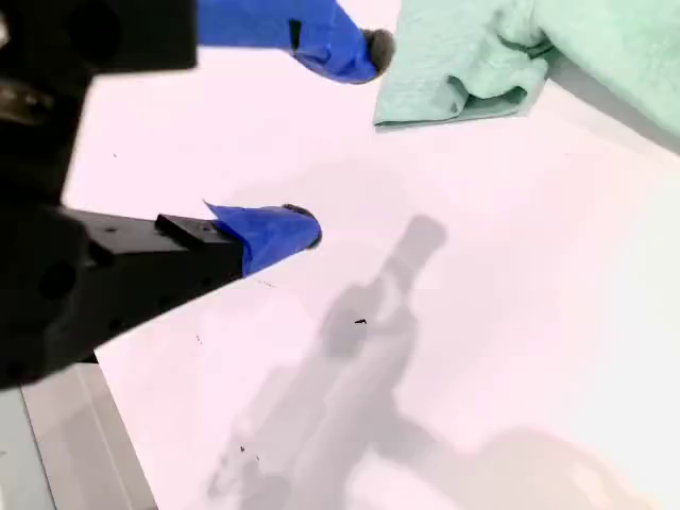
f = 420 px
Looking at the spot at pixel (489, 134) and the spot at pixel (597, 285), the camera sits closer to the spot at pixel (597, 285).
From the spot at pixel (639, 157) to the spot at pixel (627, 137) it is 0.7 cm.
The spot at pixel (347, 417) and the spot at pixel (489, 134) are 10.9 cm apart.
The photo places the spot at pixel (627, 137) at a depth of 11.1 cm.
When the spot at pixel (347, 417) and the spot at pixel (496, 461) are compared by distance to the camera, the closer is the spot at pixel (496, 461).
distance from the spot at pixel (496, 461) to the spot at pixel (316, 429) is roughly 6.8 cm
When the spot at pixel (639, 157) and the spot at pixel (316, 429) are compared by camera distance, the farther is the spot at pixel (316, 429).
